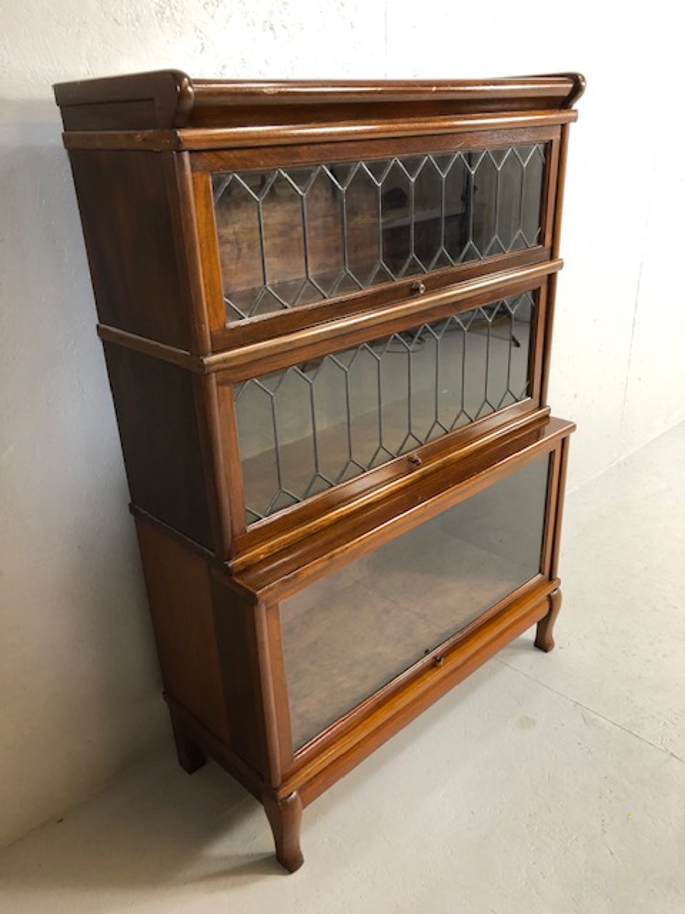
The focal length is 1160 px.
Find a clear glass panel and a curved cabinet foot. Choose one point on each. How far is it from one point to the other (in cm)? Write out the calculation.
Clear glass panel: at (370, 223), depth ≈ 196.2 cm
Curved cabinet foot: at (286, 829), depth ≈ 211.1 cm
Gap in the image plane ≈ 107.8 cm
Depth gap = 211.1 − 196.2 = 14.9 cm
Total distance = √(gap in the image plane² + depth gap²) = √(107.8² + 14.9²) = 108.8 cm
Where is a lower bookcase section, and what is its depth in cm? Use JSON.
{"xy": [356, 626], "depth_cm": 224.9}
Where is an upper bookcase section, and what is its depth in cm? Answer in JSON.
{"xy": [296, 109], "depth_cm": 175.9}
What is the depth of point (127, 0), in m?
1.937
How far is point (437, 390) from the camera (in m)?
2.236
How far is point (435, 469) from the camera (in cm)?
225.2
